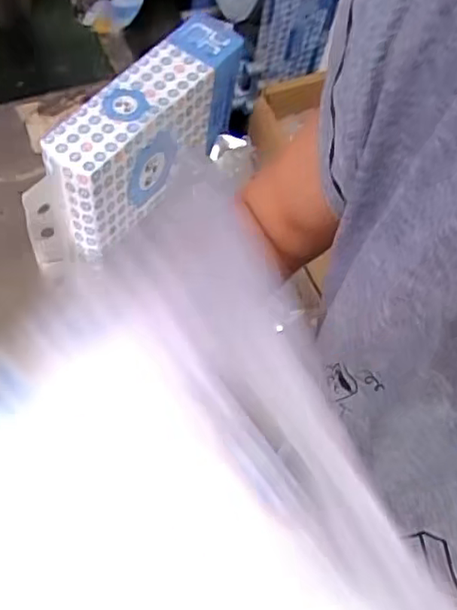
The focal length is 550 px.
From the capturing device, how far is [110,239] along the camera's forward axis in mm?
868

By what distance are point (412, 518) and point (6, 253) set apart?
3.080ft

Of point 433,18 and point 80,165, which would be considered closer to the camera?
point 433,18

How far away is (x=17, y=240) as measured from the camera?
1.009m

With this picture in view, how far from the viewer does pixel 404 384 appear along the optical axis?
0.892ft

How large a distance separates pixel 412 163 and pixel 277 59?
6.643 ft

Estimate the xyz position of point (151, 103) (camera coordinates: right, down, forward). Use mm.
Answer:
(-117, -270, 845)

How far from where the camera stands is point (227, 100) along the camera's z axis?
1007 mm

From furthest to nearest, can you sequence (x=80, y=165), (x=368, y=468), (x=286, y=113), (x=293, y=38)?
(x=293, y=38), (x=286, y=113), (x=80, y=165), (x=368, y=468)

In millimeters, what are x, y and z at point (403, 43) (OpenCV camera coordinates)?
(71, -106, 282)

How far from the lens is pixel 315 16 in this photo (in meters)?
1.925

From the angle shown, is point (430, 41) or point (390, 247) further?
point (390, 247)

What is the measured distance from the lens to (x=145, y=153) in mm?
837

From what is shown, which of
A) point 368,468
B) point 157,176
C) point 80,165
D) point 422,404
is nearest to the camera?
point 422,404

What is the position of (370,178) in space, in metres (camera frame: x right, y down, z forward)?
(0.069, -0.059, 0.319)

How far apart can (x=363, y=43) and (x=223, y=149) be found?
0.688m

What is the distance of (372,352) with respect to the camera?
0.291 m

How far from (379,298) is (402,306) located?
2.2 cm

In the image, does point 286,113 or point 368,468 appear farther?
point 286,113

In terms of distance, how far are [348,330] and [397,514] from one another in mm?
100

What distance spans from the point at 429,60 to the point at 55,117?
1.004 m

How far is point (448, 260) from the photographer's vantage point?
254 millimetres

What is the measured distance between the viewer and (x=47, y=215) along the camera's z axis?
802 mm
